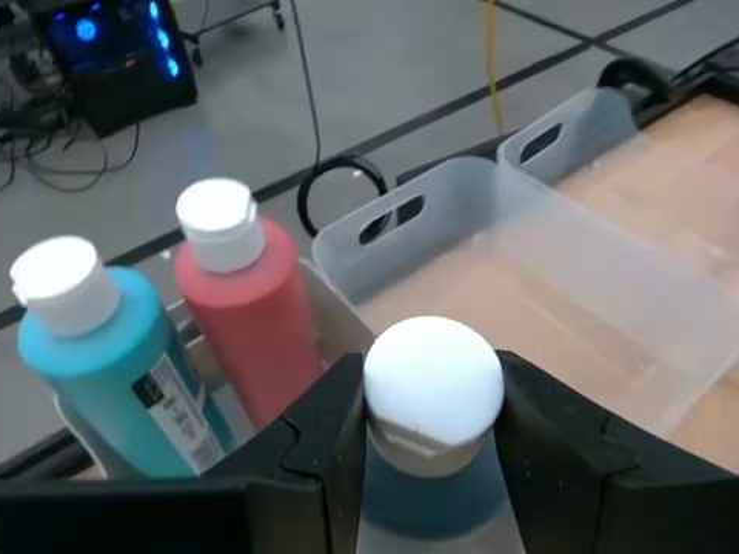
further back: the spot at (245, 333) or the spot at (127, 33) - The spot at (127, 33).
the spot at (473, 385) range from camera - 9 cm.
farther from camera (the spot at (510, 347) vs the spot at (276, 100)) - The spot at (276, 100).
the spot at (250, 94) distance to camera - 228 cm.
depth of the spot at (230, 174) - 189 cm.
straight-line distance the spot at (127, 33) to the spot at (250, 94) - 53 cm.
dist the spot at (473, 385) to the spot at (510, 347) - 25 cm.
straight-line distance the spot at (230, 174) to the spot at (245, 333) - 180 cm.
